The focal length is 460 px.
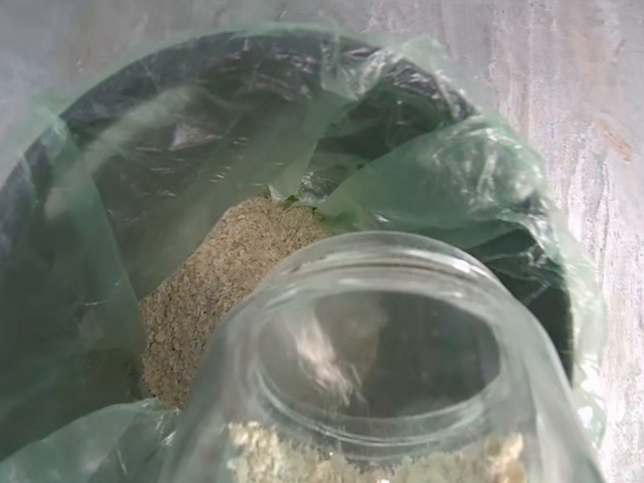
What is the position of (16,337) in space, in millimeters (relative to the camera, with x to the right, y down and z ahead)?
(-86, 26, 143)

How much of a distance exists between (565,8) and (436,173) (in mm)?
437

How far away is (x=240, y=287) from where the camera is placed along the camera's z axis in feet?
1.11

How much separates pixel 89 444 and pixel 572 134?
50.1 centimetres

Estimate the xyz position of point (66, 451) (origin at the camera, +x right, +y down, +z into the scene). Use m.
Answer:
(-0.071, 0.056, 0.139)

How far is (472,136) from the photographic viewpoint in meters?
0.17

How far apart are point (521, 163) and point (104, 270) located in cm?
16.5

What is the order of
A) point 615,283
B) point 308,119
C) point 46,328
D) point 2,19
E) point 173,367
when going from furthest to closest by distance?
point 615,283 > point 2,19 > point 173,367 > point 308,119 > point 46,328

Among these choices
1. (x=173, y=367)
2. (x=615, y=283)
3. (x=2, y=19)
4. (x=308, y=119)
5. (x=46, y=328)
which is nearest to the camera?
(x=46, y=328)

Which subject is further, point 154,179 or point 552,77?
point 552,77

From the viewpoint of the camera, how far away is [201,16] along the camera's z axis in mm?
408

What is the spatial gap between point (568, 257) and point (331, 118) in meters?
0.10

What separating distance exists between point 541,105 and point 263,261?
1.100 ft

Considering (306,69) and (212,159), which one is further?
(212,159)

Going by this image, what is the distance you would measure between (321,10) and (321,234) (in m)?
0.21

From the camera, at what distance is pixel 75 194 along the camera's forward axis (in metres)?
0.16

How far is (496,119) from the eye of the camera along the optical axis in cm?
16.8

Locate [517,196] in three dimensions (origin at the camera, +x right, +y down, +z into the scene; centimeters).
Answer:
(7.5, -1.6, 16.9)

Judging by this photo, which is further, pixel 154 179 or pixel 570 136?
pixel 570 136

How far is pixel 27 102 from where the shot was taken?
37.4 cm

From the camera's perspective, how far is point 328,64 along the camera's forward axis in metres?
0.16

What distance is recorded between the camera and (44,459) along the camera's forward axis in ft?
0.44

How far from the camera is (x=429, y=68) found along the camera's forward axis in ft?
0.55
